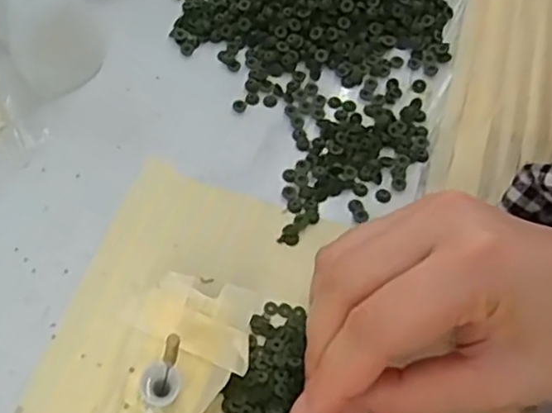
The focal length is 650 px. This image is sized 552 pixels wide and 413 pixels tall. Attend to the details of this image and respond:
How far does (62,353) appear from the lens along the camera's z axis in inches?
10.88

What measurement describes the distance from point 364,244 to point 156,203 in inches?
4.38

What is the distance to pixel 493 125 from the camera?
339 millimetres

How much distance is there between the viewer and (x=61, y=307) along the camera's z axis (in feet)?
0.931

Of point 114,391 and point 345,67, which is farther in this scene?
point 345,67

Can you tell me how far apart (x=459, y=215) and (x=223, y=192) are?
12.2 cm

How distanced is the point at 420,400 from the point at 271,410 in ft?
0.205

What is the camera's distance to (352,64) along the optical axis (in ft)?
1.155

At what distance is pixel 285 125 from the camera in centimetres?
33.4

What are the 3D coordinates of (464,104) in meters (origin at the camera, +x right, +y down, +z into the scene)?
(0.096, -0.053, 0.346)

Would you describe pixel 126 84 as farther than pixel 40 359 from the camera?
Yes

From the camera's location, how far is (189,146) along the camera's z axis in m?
0.326

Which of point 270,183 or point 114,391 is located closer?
point 114,391

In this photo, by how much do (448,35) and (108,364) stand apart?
24.9cm

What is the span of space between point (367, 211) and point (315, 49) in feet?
0.307

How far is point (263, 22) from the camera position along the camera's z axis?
349mm

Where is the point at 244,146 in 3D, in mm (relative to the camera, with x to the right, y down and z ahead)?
(-16, -30, 329)

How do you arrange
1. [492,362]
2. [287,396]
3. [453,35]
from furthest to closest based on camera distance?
1. [453,35]
2. [287,396]
3. [492,362]

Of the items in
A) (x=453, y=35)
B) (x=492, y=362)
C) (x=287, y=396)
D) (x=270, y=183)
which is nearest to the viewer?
(x=492, y=362)

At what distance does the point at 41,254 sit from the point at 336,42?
188mm

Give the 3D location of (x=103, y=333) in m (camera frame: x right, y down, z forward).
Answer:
(-0.075, 0.054, 0.281)

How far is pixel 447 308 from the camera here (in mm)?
215

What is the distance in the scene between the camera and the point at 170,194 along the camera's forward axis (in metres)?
0.312
